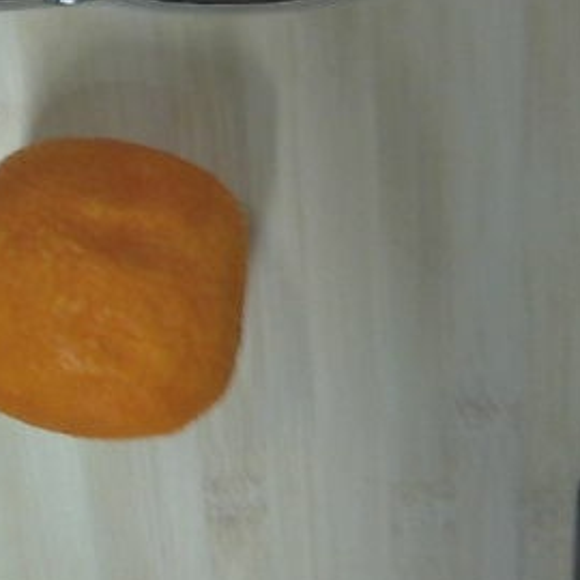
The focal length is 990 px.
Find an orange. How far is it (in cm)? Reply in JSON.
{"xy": [102, 286], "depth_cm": 21.3}
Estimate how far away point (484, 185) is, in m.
0.263
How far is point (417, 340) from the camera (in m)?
0.281
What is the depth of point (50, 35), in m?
0.263
